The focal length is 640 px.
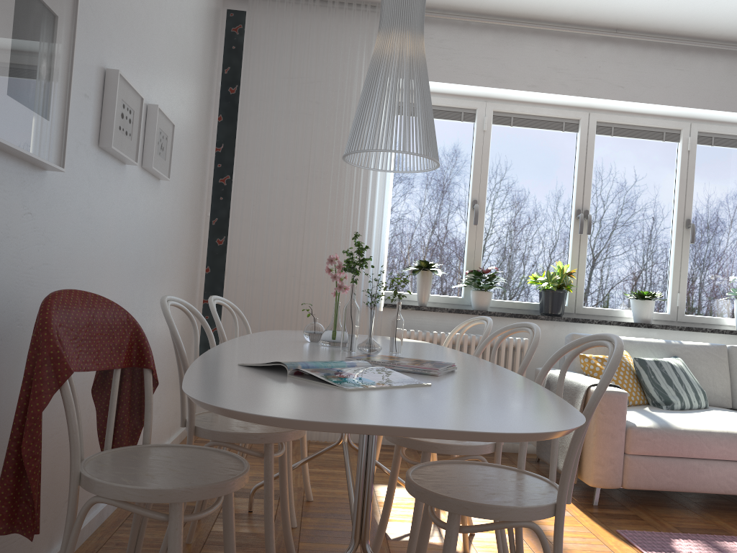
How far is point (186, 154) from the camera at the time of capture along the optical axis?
138 inches

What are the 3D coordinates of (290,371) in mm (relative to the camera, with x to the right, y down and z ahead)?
(-176, 189, 1435)

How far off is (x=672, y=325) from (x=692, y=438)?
4.36 feet

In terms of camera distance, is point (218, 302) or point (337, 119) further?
point (337, 119)

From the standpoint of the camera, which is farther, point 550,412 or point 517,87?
point 517,87

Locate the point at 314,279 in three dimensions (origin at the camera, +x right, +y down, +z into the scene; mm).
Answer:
(-355, -52, 4165)

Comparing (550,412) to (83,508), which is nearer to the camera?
(550,412)

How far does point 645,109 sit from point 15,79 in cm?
418

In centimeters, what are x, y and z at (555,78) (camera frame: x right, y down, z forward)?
(127, -143, 436)

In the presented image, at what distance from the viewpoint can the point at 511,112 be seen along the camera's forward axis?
15.0ft

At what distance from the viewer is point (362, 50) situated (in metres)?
4.18

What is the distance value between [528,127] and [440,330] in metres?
1.61

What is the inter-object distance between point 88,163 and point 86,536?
1.35m

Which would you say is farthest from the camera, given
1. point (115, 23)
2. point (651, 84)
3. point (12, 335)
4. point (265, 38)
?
point (651, 84)

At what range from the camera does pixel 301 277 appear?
4.16m

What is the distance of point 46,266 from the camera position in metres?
1.86

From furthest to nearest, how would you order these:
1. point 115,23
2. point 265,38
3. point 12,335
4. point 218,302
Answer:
point 265,38 > point 218,302 > point 115,23 > point 12,335

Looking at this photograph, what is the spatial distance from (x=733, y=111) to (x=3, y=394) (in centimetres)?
470

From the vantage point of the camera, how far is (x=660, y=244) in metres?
4.66

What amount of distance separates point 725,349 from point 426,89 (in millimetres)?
3225

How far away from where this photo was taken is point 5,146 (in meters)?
1.51

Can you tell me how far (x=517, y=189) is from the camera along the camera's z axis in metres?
4.59

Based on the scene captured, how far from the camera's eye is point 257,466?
3.47 m
